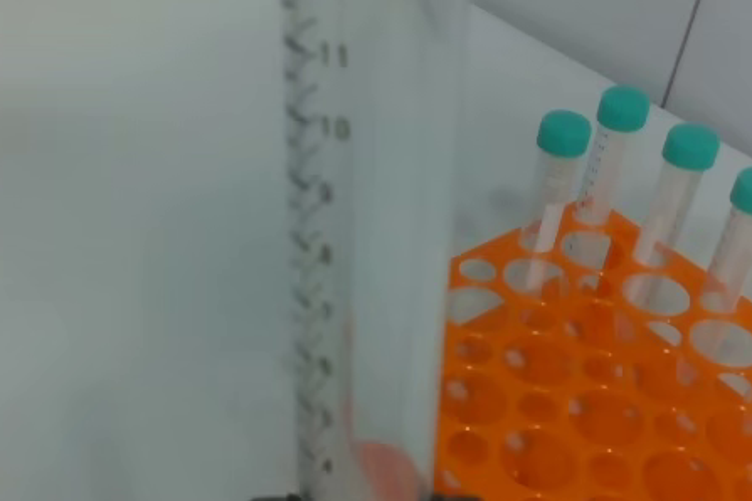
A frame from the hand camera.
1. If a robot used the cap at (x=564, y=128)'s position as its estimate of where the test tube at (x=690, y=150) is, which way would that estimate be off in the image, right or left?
Left.
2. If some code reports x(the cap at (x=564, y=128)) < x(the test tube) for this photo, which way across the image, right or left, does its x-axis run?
Right.
